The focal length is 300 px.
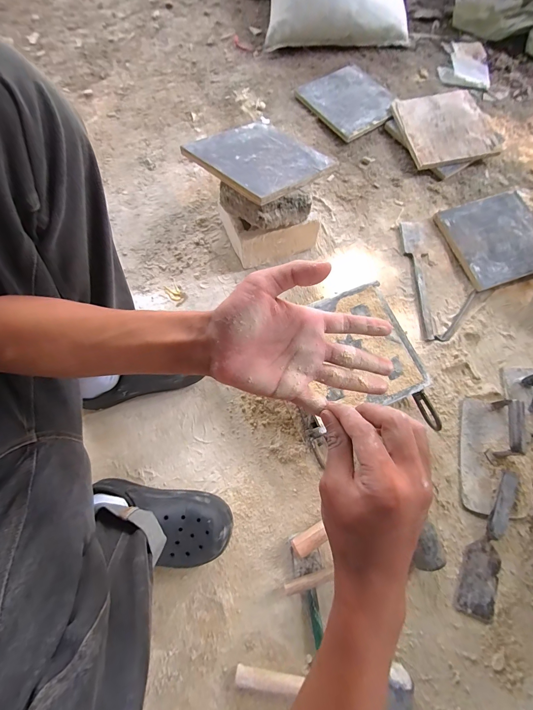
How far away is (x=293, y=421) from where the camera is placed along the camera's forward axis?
621 millimetres

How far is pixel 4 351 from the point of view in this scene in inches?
10.72

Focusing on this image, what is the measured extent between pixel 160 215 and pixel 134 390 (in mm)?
487

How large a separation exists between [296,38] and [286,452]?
1.277 metres

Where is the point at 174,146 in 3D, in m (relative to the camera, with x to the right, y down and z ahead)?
(-0.260, -0.588, 0.844)

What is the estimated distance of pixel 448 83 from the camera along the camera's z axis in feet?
3.284

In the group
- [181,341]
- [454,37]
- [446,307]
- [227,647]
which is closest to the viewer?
[181,341]

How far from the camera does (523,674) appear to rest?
1.703 feet

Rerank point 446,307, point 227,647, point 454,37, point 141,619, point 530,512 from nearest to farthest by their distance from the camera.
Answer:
1. point 141,619
2. point 227,647
3. point 530,512
4. point 446,307
5. point 454,37

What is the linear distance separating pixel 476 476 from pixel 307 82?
1.199 metres

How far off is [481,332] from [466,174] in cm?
48.4

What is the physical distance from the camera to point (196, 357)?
262 millimetres

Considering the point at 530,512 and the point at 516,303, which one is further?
the point at 516,303

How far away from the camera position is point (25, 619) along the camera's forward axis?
0.234 meters

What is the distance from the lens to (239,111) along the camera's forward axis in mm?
905

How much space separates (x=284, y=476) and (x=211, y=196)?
2.416 ft

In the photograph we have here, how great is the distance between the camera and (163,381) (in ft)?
1.893

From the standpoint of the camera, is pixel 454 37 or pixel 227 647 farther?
pixel 454 37

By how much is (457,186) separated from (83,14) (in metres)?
1.392

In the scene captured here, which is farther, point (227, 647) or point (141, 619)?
point (227, 647)

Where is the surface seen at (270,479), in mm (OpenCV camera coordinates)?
(8, 250, 601)

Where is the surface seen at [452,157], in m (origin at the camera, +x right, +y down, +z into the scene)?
(0.518, -0.551, 0.832)

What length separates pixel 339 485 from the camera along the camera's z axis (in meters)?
0.217
